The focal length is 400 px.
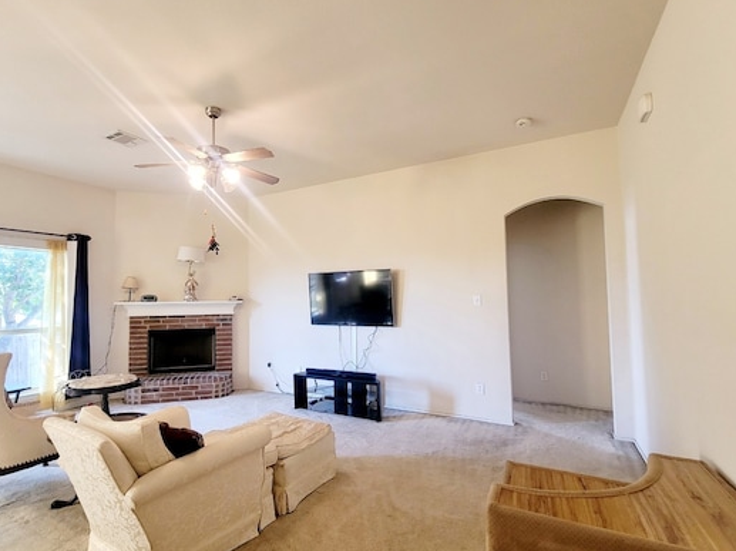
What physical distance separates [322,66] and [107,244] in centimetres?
426

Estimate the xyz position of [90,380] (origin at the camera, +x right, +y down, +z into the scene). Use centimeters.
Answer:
(-261, 99, 348)

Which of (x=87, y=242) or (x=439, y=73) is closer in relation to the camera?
(x=439, y=73)

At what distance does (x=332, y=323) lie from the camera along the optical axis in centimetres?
515

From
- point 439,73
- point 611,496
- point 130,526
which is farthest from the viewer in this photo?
point 439,73

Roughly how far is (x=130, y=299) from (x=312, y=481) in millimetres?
4089

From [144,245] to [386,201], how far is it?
352 centimetres

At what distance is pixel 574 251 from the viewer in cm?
509

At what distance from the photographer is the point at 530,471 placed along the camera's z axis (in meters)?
1.77

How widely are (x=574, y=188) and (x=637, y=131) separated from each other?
106cm

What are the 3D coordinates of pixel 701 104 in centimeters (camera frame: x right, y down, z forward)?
(138, -72, 179)

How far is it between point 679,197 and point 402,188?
3106 millimetres

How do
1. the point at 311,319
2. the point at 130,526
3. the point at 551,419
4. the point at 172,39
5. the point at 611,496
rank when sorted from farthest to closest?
the point at 311,319
the point at 551,419
the point at 172,39
the point at 130,526
the point at 611,496

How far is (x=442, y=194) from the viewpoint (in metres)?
4.72

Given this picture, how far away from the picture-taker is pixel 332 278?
516 centimetres

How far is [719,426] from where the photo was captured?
1.72m

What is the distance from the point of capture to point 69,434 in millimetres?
1712

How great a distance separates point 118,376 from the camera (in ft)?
12.2

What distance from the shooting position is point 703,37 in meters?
1.77

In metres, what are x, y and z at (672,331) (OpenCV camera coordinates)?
(1.69, 0.31, 2.38)

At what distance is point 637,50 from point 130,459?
3.76 meters

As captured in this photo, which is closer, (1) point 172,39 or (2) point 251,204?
(1) point 172,39

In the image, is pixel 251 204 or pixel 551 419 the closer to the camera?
pixel 551 419
